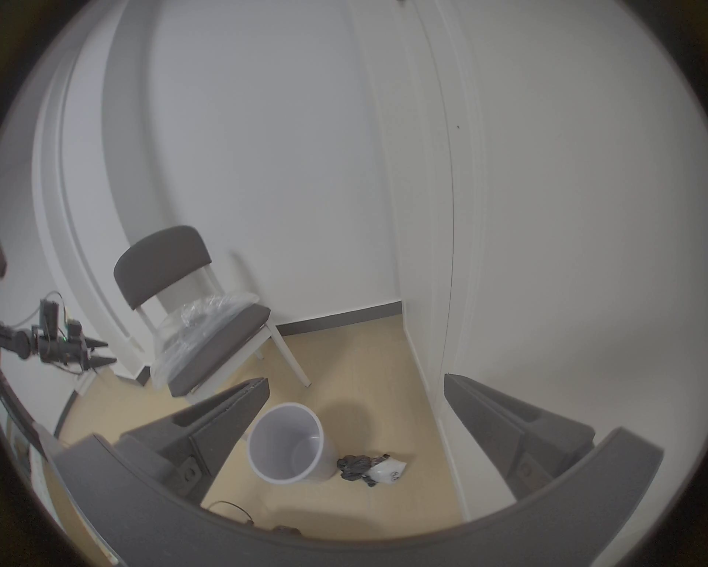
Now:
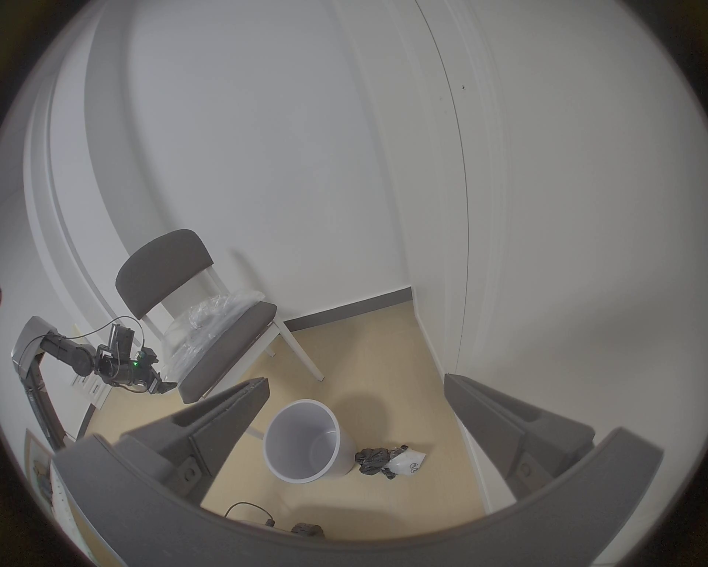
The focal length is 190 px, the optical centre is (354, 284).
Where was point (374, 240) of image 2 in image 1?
[369, 253]
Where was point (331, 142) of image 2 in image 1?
[336, 156]
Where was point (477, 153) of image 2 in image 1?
[465, 186]
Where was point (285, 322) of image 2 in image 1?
[277, 326]
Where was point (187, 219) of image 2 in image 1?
[190, 216]
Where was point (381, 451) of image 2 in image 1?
[363, 458]
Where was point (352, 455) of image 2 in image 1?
[334, 461]
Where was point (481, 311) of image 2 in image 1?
[462, 327]
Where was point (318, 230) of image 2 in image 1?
[316, 240]
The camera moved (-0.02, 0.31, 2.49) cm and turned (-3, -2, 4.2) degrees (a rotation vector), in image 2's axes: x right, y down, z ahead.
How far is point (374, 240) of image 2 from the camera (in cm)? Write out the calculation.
In image 1: (369, 253)
Lens distortion: small
Without the rotation = (369, 253) rotated by (3, 2, -4.2) degrees = (373, 241)
Disparity in x = 373 - 374 = -1 px, too small to triangulate
Depth ~ 85.0 cm
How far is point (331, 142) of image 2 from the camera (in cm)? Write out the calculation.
In image 1: (336, 156)
Lens distortion: too large to triangulate
Depth ~ 62.0 cm
